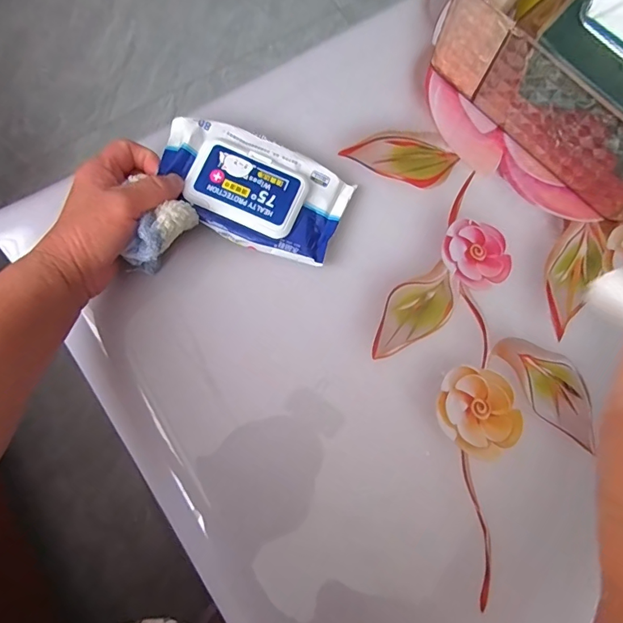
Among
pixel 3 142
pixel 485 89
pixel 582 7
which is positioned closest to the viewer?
pixel 582 7

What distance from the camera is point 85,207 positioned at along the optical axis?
31.0cm

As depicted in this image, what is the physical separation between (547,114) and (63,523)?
2.810ft

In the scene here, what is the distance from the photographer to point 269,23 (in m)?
0.93

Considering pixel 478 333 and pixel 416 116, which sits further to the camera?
pixel 416 116

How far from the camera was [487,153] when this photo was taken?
1.324 feet

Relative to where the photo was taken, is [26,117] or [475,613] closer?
[475,613]

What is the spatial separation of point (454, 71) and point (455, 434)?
0.32 m

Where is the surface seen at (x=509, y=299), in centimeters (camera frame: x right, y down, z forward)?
(16.9, -1.0, 37.5)

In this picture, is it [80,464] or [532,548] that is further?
[80,464]

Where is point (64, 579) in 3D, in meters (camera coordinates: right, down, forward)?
(-0.388, 0.421, 0.691)

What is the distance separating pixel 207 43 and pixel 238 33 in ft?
0.23

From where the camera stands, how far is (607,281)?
306mm

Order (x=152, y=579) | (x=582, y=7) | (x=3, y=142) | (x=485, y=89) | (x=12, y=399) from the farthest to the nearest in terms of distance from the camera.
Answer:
(x=3, y=142)
(x=152, y=579)
(x=485, y=89)
(x=582, y=7)
(x=12, y=399)

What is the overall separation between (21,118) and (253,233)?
2.633 ft

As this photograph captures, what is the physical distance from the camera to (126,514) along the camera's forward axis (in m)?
0.73

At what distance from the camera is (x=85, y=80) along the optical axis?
0.88m

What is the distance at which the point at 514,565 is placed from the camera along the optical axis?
430mm

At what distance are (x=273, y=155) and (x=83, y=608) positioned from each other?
74.3 cm

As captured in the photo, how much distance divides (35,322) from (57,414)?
554 mm

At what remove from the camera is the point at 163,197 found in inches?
13.19

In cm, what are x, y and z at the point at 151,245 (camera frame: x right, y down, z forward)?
(-11.5, -4.8, 31.7)

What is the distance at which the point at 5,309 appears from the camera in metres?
0.27
